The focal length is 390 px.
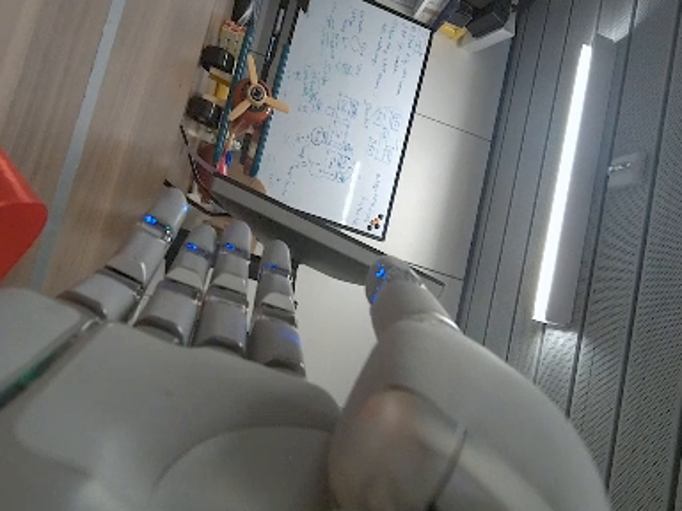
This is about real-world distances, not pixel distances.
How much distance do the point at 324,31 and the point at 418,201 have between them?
1.103 m

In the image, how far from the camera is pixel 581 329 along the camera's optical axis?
179.2cm

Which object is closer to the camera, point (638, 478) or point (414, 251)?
point (638, 478)

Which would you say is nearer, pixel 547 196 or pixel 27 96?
pixel 27 96

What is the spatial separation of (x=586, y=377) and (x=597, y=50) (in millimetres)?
1380

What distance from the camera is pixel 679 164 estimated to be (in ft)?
5.223

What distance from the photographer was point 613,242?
1755 millimetres

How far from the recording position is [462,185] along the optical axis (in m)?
2.691

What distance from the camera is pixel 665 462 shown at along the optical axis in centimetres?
139.0

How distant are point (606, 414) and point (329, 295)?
140.8 centimetres

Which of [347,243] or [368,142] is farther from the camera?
[368,142]

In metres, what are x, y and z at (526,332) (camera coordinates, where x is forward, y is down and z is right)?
(2.076, 0.354, 0.905)

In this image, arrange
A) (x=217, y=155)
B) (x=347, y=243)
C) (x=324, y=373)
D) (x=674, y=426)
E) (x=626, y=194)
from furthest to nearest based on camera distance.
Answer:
1. (x=324, y=373)
2. (x=626, y=194)
3. (x=674, y=426)
4. (x=217, y=155)
5. (x=347, y=243)

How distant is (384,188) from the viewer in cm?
224.4

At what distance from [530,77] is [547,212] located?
0.934m

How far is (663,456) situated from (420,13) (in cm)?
218.2

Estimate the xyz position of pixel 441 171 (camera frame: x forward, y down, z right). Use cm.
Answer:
(265.2, -51.0, 63.6)

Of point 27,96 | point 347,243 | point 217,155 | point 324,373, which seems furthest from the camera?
point 324,373

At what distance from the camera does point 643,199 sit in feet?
5.526

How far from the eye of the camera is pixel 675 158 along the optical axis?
63.33 inches

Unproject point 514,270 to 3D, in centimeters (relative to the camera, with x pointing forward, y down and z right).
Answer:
(226.6, 7.5, 92.5)

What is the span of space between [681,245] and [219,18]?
1.652m

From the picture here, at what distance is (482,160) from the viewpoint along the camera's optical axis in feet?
8.959
